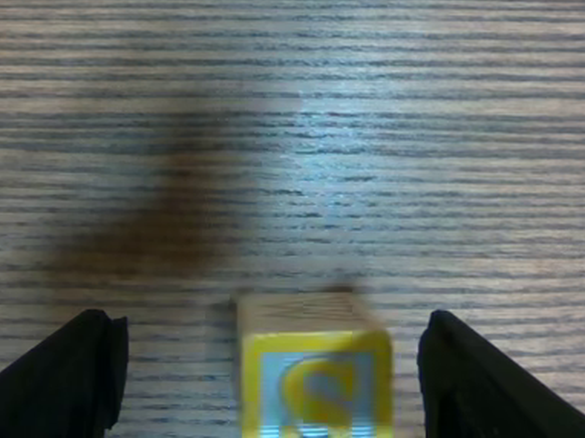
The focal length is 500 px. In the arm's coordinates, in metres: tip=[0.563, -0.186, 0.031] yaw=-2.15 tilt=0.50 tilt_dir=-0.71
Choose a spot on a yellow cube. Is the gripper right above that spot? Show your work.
Yellow cube: at (314, 375)
Where the gripper would land: (250, 339)
Error right in the picture ≈ 0.012 m
Error up in the picture ≈ -0.006 m
Picture right, in the arm's axes = (cos(yaw), sin(yaw)) = (cos(-2.15), sin(-2.15)) = (-0.547, -0.837)
Picture up, in the arm's axes = (-sin(yaw), cos(yaw)) = (0.837, -0.547)
Move = error right × picture right + error up × picture up = 0.012 × (-0.547, -0.837) + (-0.006) × (0.837, -0.547) = (-0.012, -0.007) m
Target = tip + move = (0.563, -0.186) + (-0.012, -0.007) = (0.551, -0.193) m
Distance to move = √((-0.012)² + (-0.007)²) = 0.014 m
Lined up (within 0.02 m)? 0.014 < 0.02, so yes
